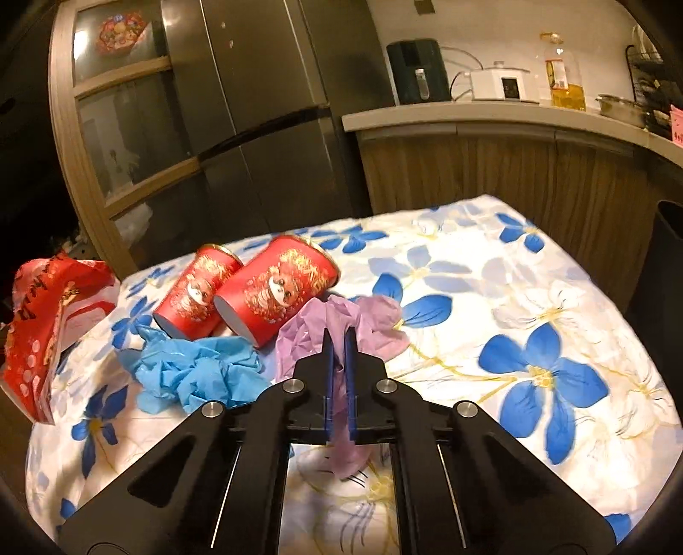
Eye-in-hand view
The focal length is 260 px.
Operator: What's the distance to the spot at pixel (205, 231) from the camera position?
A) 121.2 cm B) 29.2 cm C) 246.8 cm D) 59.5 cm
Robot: A) 121.2 cm
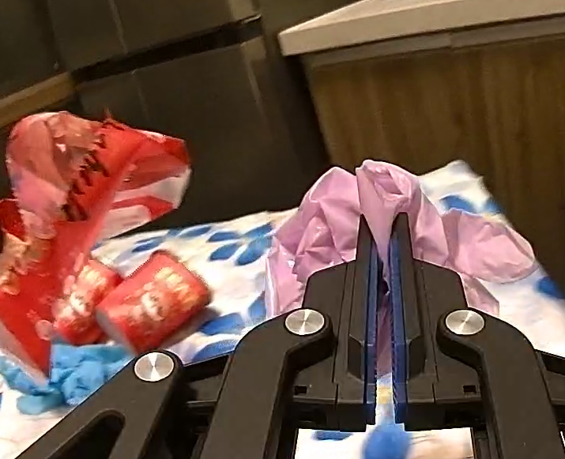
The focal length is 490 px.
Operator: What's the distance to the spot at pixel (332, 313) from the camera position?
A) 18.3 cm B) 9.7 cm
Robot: B) 9.7 cm
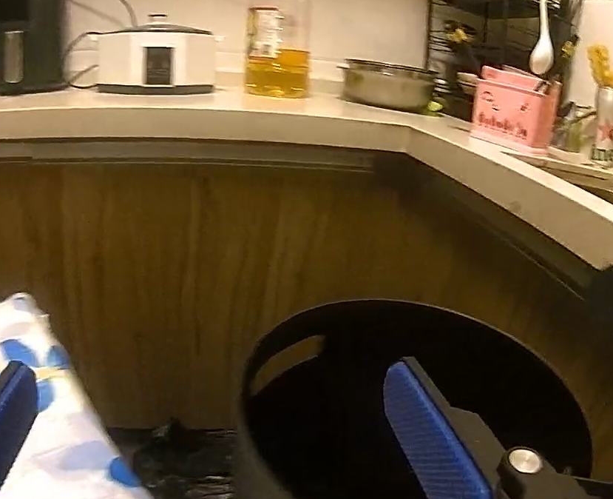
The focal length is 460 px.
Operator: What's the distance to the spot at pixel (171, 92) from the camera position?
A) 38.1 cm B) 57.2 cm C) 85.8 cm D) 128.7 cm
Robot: C) 85.8 cm
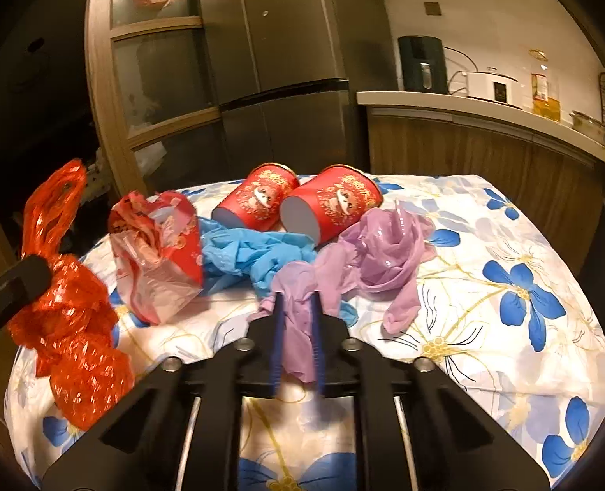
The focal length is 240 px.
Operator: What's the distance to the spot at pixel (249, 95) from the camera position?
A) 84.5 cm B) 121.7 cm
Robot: A) 84.5 cm
